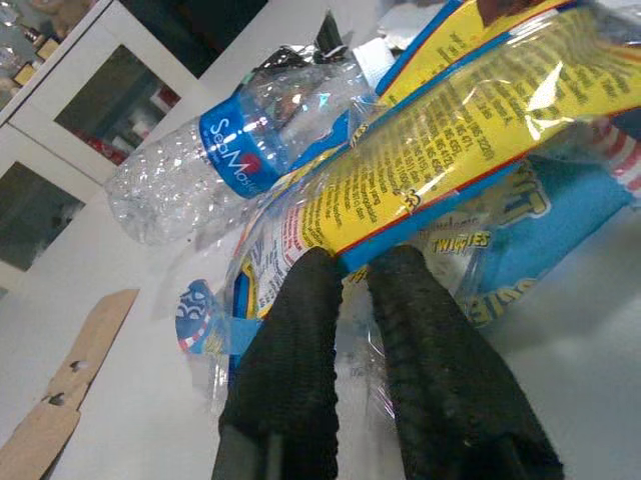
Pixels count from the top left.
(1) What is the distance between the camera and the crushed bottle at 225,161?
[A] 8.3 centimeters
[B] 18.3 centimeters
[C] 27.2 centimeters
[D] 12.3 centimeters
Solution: [B] 18.3 centimeters
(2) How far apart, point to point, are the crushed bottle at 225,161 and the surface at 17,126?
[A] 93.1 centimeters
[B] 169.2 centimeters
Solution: [A] 93.1 centimeters
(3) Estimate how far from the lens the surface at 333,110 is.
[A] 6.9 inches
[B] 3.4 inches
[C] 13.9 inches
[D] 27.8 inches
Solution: [A] 6.9 inches
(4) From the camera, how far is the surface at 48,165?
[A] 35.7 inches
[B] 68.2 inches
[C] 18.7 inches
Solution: [A] 35.7 inches
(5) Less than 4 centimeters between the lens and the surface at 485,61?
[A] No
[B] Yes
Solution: [A] No
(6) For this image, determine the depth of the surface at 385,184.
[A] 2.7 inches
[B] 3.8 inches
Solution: [B] 3.8 inches
